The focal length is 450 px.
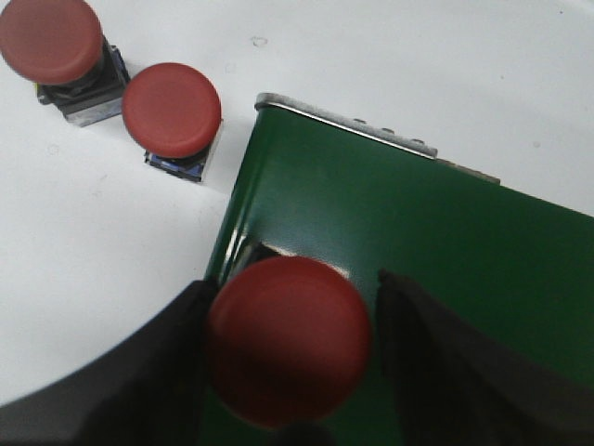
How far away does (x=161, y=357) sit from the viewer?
0.272 feet

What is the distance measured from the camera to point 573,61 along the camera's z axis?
295 mm

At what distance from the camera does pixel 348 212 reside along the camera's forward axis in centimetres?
19.4

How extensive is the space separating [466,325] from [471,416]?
0.067 ft

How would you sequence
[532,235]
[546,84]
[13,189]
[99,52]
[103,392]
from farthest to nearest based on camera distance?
[546,84]
[13,189]
[532,235]
[99,52]
[103,392]

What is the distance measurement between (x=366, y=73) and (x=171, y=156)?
0.14 meters

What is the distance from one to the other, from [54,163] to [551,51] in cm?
30.5

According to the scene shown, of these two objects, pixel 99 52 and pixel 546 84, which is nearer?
pixel 99 52

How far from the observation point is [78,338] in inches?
9.30

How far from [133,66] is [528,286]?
22.9 cm

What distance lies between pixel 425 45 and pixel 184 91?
0.546 feet

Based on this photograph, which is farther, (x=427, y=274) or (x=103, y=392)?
(x=427, y=274)

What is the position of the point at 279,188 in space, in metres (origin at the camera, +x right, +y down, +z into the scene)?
(-0.008, -0.006, 0.190)

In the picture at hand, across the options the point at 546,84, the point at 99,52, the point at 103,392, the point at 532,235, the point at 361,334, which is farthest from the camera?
the point at 546,84

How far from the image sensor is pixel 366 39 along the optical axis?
10.83 inches

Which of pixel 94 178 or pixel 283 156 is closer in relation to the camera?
pixel 283 156

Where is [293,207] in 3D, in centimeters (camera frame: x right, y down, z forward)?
(-0.2, 0.2, 19.0)

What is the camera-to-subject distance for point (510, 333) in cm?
19.9

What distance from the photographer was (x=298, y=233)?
0.19 metres

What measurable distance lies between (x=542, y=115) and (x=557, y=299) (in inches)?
5.27

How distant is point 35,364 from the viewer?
0.762 ft

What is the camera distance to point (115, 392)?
69 mm

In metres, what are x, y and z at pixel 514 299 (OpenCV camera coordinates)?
(0.095, 0.043, 0.201)
